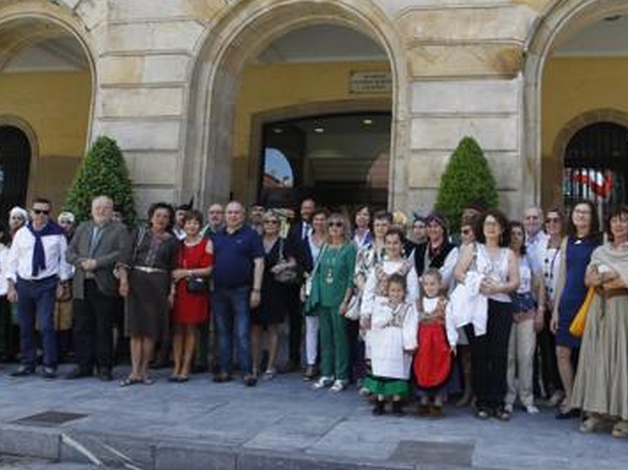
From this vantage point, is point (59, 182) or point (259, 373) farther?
point (59, 182)

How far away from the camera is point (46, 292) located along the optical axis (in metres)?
7.68

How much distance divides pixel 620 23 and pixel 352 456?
9.70 metres

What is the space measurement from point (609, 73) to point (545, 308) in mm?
8296

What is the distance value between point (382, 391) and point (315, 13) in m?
6.22

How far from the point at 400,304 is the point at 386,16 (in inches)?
191

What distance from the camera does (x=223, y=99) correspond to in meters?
10.1

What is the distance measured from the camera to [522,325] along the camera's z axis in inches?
228

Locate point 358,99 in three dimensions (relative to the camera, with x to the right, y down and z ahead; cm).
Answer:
(95, -288, 1346)

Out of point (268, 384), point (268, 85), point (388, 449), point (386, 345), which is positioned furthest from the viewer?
point (268, 85)

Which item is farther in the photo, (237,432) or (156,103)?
(156,103)

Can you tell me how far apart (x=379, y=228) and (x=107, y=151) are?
4.60 metres

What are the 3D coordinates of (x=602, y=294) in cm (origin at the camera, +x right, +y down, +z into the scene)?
(238, 50, 506)

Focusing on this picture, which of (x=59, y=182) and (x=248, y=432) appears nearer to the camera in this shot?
(x=248, y=432)

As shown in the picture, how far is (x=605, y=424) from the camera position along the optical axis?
5100mm

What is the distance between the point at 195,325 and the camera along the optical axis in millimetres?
7616

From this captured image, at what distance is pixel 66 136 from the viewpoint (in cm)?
1582

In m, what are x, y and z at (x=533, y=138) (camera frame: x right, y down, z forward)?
(2.96, -1.30, 8.28)

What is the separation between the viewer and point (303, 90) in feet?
45.8

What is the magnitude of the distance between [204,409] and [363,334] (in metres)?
1.55

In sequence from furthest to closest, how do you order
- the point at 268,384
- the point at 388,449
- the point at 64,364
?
the point at 64,364
the point at 268,384
the point at 388,449

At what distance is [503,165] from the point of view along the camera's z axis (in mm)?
8103

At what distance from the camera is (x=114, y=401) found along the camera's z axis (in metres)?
6.26
